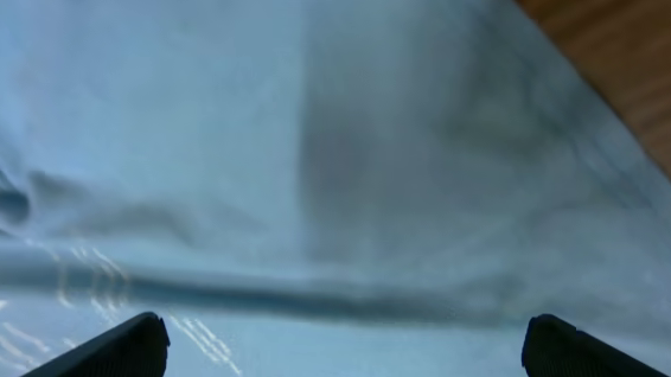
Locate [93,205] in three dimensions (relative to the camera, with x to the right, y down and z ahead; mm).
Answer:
(-124, 9, 198)

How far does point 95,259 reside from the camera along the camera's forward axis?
22.3cm

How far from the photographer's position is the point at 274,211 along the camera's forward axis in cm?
17.9

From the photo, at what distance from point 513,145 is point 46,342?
1.160ft

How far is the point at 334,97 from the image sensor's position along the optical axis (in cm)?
14.4

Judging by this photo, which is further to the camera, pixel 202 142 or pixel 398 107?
pixel 202 142

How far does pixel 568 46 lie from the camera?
0.117 metres

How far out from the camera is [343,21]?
13.0 centimetres

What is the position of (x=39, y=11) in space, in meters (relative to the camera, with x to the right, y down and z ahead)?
(-0.119, -0.071, 0.158)

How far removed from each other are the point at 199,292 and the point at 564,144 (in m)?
0.190

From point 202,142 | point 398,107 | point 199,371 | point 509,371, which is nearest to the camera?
point 398,107

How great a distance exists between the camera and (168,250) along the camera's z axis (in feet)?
0.663

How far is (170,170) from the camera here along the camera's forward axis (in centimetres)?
18.3

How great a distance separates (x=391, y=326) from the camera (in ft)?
0.653

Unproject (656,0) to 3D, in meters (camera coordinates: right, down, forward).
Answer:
(0.090, -0.053, 0.105)

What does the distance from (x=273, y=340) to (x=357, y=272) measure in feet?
0.273

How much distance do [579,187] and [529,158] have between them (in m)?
0.022

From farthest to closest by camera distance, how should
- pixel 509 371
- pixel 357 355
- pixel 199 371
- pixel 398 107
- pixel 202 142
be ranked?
pixel 199 371 > pixel 357 355 > pixel 509 371 > pixel 202 142 > pixel 398 107

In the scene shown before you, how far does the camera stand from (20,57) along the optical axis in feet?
0.564

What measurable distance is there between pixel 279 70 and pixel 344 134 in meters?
0.034

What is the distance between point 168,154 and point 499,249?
0.152 metres

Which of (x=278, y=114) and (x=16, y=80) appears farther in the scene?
(x=16, y=80)

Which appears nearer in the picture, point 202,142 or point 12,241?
point 202,142
